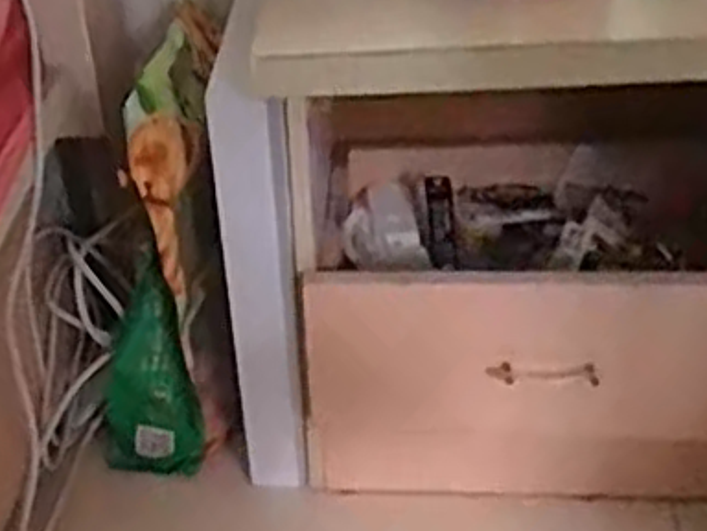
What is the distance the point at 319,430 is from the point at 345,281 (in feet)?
0.55

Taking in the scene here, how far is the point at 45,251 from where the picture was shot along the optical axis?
99.6 centimetres

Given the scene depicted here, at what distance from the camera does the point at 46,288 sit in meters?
1.00

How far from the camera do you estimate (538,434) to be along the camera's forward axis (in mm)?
951

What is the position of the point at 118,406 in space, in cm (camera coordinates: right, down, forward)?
(-22.0, 13.3, 99.9)

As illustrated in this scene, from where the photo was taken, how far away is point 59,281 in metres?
1.02

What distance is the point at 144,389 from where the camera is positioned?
39.01 inches

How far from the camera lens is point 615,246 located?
1017 millimetres

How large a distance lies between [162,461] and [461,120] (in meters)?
0.43

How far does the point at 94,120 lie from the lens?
39.63 inches

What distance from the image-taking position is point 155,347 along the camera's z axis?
0.97 metres

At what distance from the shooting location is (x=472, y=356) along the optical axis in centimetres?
89.7

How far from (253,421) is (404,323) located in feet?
0.61

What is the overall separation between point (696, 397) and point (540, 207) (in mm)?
269

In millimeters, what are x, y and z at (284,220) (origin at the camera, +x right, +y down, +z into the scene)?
(-54, -35, 844)

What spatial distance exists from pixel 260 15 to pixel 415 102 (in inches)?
9.40

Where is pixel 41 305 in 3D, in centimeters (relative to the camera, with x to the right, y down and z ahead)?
(-30.4, 3.8, 102.8)

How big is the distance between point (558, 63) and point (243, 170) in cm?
22.9
